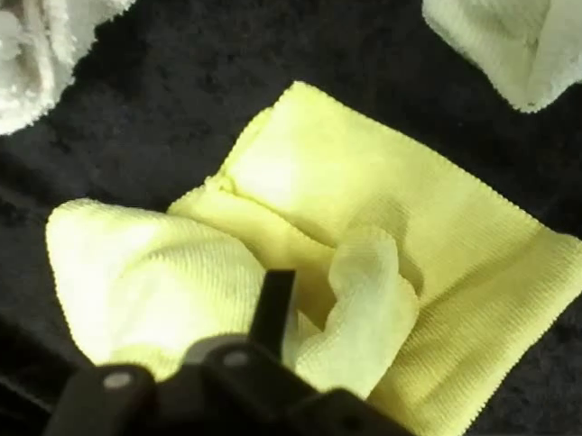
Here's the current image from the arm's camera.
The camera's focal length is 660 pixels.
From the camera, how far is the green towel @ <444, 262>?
25.8 cm
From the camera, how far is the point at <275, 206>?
25.8 cm
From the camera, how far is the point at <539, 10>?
18.6 cm
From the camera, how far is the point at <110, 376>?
11.0 cm
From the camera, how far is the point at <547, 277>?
22.9 cm
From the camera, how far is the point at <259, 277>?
22.3 cm
